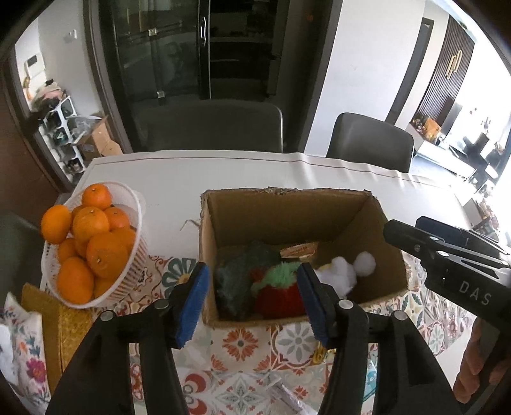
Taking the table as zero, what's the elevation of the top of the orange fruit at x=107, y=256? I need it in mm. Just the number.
120
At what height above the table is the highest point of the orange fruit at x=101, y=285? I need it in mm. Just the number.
75
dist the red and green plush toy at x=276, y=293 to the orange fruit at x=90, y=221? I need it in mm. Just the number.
294
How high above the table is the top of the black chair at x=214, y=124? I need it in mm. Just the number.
113
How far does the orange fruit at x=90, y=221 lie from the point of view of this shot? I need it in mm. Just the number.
228
